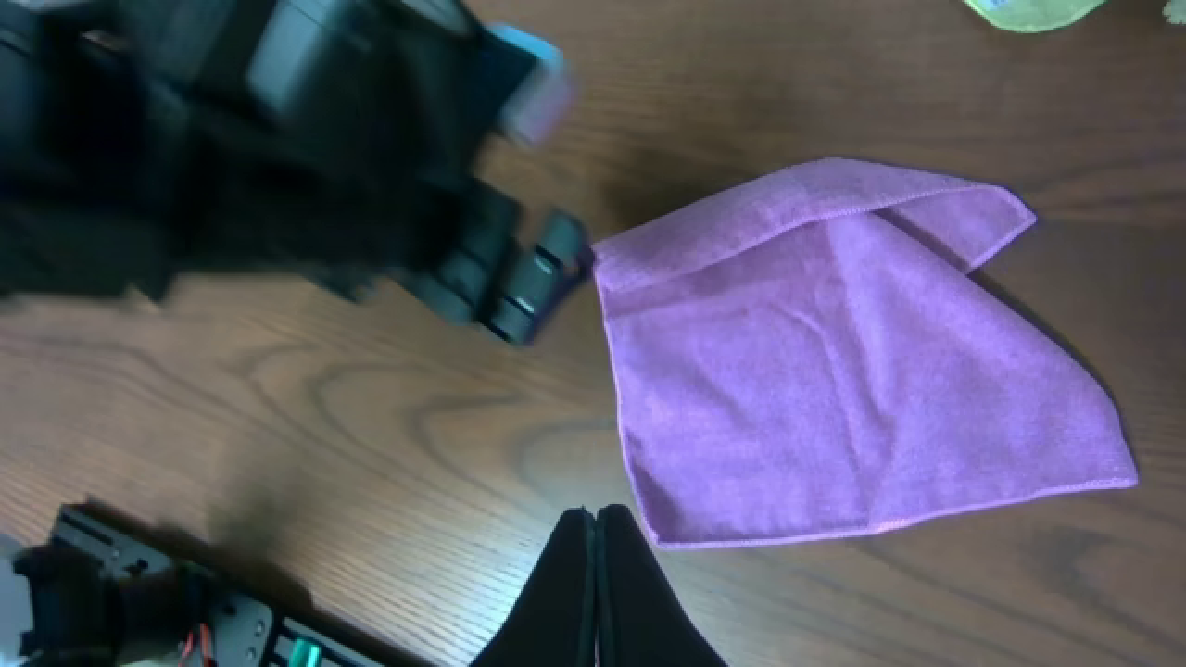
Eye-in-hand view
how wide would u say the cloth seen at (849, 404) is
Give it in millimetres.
250mm
